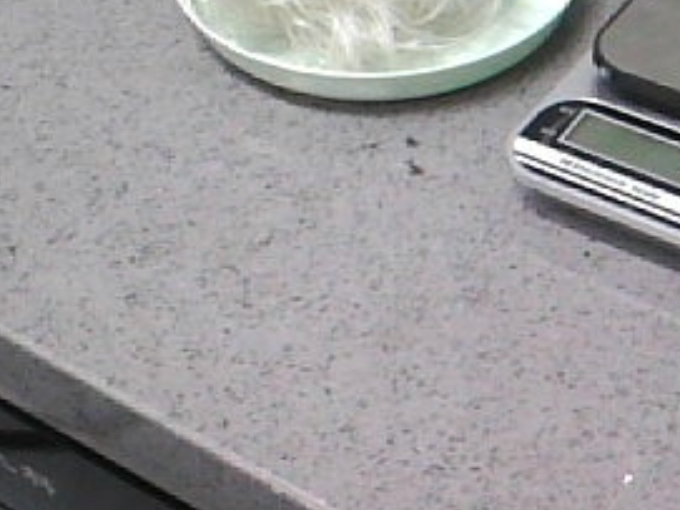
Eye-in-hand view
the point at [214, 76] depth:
54.6 centimetres
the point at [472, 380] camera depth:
41.1 centimetres
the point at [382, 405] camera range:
40.7 centimetres
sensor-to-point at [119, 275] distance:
46.2 centimetres
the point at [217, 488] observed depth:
41.2 centimetres
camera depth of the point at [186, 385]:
42.2 centimetres
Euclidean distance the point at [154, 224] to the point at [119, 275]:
2.8 centimetres
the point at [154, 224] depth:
48.1 centimetres
